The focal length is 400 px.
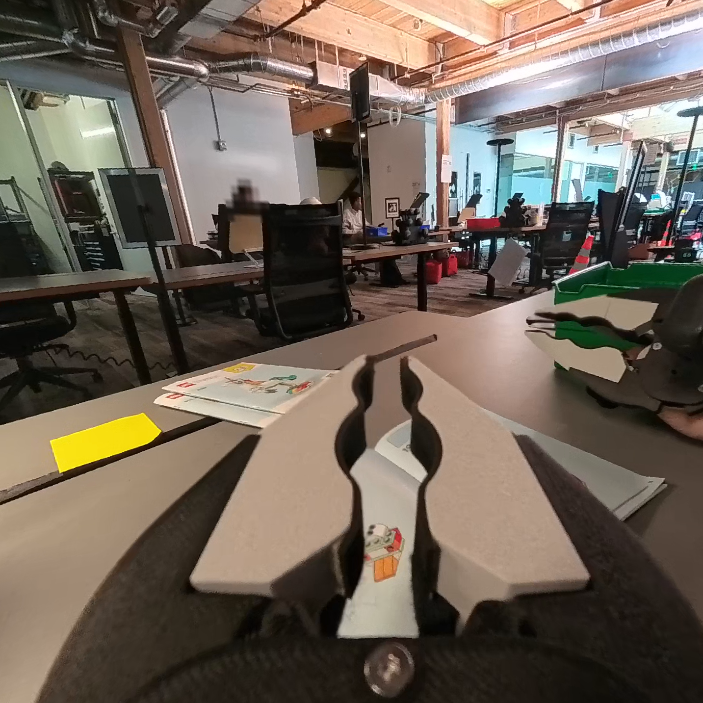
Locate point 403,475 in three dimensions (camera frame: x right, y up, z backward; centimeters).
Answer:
(3.9, -9.1, -27.3)

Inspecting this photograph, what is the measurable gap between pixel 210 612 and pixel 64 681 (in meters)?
0.018

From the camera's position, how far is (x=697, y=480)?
23.8 centimetres

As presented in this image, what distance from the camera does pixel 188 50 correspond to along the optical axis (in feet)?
17.618

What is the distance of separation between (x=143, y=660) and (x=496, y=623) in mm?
50

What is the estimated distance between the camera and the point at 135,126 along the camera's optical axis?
18.481 feet

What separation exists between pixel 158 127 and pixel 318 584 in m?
5.433

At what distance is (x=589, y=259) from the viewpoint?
3.350 m

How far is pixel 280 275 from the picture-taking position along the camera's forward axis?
2.138 m

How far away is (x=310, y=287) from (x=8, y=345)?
162.7cm

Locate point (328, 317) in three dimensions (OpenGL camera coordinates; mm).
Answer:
(-110, 171, -2325)

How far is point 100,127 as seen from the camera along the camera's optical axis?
18.327ft

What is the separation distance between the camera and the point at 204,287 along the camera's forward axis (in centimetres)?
232.1

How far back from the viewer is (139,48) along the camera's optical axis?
444.4 centimetres

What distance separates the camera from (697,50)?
4573mm

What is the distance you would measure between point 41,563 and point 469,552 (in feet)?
0.923

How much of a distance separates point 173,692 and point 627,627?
0.062 m

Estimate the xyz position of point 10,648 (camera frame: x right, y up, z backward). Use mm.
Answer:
(-157, -140, -186)
